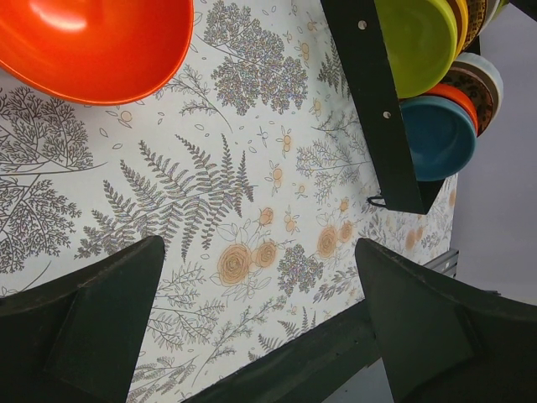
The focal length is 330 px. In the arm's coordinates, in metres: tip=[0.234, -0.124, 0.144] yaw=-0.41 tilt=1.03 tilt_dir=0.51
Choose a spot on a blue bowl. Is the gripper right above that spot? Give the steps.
Blue bowl: at (440, 129)
Spot straight below the gripper: (137, 212)
Gap right in the picture ≈ 0.340 m
Gap up in the picture ≈ 0.077 m
Picture right, in the arm's axes = (cos(yaw), sin(yaw)) = (cos(-0.41), sin(-0.41)) = (0.917, -0.399)
Picture up, in the arm's axes = (-sin(yaw), cos(yaw)) = (0.399, 0.917)
Move = gap right × picture right + gap up × picture up = 0.340 × (0.917, -0.399) + 0.077 × (0.399, 0.917) = (0.343, -0.065) m
Target = tip + move = (0.234, -0.124) + (0.343, -0.065) = (0.577, -0.189) m
Length of the move = √(0.343² + (-0.065)²) = 0.349 m
Lined up (within 0.02 m)? 0.349 ≥ 0.02, so no
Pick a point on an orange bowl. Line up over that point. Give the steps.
Orange bowl: at (92, 52)
Spot straight below the gripper: (137, 212)
Gap right in the picture ≈ -0.034 m
Gap up in the picture ≈ 0.096 m
Picture right, in the arm's axes = (cos(yaw), sin(yaw)) = (cos(-0.41), sin(-0.41)) = (0.917, -0.399)
Picture up, in the arm's axes = (-sin(yaw), cos(yaw)) = (0.399, 0.917)
Move = gap right × picture right + gap up × picture up = -0.034 × (0.917, -0.399) + 0.096 × (0.399, 0.917) = (0.007, 0.102) m
Target = tip + move = (0.234, -0.124) + (0.007, 0.102) = (0.241, -0.022) m
Length of the move = √(0.007² + 0.102²) = 0.102 m
Already lined up (within 0.02 m)? 0.102 ≥ 0.02, so no
